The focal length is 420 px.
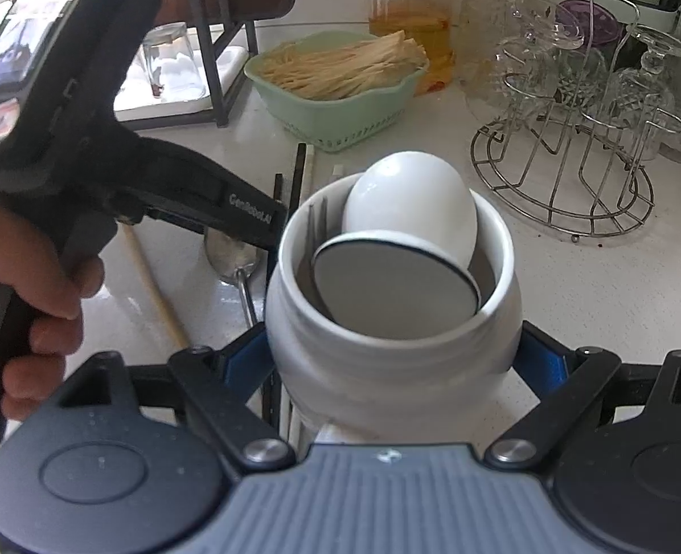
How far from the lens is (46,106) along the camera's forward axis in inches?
3.65

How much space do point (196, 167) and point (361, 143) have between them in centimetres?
22.5

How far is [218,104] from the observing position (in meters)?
0.37

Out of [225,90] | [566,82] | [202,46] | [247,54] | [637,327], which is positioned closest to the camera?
[637,327]

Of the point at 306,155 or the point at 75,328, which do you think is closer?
the point at 75,328

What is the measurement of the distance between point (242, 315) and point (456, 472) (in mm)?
213

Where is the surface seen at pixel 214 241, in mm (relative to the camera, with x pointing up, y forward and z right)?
(21, 263, -82)

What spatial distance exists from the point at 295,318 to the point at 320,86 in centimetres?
27.0

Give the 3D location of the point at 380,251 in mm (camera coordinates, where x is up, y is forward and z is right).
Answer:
(6, 93, 9)

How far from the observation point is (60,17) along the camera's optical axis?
3.48 inches

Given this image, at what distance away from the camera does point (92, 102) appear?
10.8 centimetres

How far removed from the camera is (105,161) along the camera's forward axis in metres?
0.13

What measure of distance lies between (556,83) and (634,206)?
12.2cm

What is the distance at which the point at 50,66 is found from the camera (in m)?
0.09

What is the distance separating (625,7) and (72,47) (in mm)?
438

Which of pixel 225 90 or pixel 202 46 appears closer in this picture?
pixel 202 46

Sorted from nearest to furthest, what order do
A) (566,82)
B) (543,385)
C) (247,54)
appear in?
(543,385), (566,82), (247,54)

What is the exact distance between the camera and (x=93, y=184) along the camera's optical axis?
0.13 metres

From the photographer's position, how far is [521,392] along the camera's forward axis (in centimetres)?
20.4

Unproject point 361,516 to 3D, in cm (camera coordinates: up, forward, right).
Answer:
(-3.0, 4.7, 0.2)

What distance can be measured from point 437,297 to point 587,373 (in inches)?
1.50

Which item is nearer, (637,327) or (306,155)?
(637,327)

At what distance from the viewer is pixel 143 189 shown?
0.457ft
